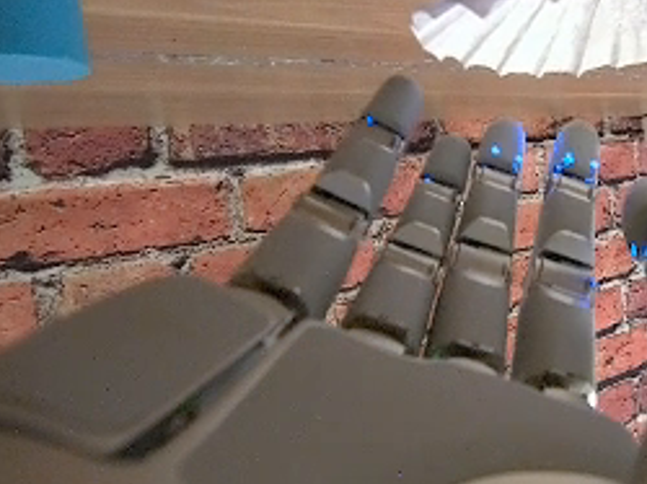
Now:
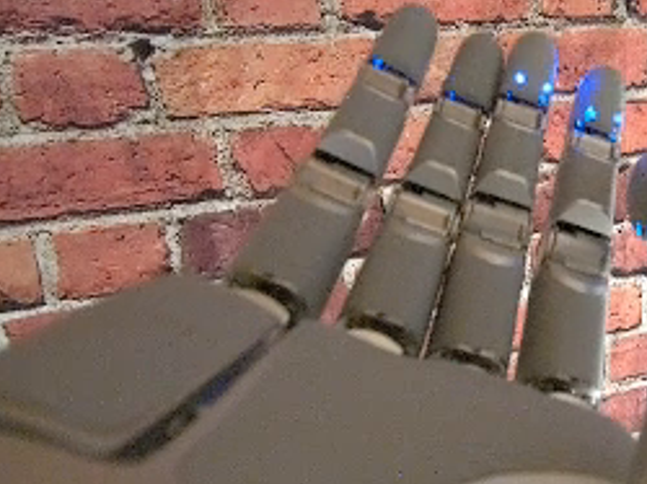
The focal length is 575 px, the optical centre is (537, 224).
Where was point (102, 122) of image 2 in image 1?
out of view
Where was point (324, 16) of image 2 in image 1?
out of view
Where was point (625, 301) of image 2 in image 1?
out of view
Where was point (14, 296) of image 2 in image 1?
out of view
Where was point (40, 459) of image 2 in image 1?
on the gripper
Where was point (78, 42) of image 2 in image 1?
out of view
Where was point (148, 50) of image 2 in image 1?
out of view
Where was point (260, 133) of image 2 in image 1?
out of view
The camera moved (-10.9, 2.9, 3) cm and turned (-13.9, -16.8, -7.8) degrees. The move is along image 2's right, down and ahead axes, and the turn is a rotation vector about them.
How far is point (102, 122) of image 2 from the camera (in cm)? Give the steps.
Same point in image 1: out of view, so can't triangulate
Depth ≈ 49.6 cm
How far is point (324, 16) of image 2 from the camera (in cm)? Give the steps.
Same point in image 1: out of view, so can't triangulate
Depth ≈ 53.3 cm
